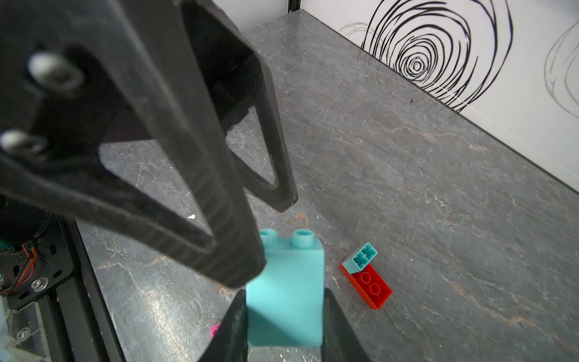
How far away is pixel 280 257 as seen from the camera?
80 mm

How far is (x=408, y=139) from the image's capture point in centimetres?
41.5

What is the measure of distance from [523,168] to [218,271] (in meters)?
0.596

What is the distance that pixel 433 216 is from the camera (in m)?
0.341

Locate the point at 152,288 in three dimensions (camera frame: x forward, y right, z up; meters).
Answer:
(0.269, -0.175, -0.134)

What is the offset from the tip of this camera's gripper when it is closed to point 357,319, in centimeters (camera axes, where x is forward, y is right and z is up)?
(17.2, 9.7, -12.1)

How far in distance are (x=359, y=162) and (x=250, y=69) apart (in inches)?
12.57

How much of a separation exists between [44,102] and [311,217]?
0.305 metres

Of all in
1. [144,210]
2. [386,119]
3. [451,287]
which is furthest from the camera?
[386,119]

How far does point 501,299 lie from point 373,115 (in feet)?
1.141

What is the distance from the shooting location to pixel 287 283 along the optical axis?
0.263 feet

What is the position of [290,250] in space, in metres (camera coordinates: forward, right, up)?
(0.080, 0.003, -0.026)

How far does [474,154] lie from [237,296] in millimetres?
526

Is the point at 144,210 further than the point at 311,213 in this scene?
No

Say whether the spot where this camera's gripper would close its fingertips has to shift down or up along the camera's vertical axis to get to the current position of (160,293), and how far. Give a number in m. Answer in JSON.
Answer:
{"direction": "down", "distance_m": 0.088}

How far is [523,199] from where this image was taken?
36.4cm

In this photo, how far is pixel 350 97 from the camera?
464 millimetres

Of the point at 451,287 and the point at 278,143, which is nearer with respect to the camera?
the point at 278,143

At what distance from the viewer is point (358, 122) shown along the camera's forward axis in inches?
16.93

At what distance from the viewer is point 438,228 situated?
1.088ft

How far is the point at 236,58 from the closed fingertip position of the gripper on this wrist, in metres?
0.112

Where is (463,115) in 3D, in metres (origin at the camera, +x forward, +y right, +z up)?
(0.486, 0.433, 0.147)

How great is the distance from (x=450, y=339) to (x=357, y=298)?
124mm

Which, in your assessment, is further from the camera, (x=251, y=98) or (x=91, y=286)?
(x=91, y=286)

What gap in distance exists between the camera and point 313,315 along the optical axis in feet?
0.267

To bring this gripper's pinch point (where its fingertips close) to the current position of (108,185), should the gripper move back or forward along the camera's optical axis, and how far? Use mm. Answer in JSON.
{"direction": "back", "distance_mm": 35}

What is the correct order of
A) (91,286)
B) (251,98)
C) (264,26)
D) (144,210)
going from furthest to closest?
(264,26)
(91,286)
(251,98)
(144,210)
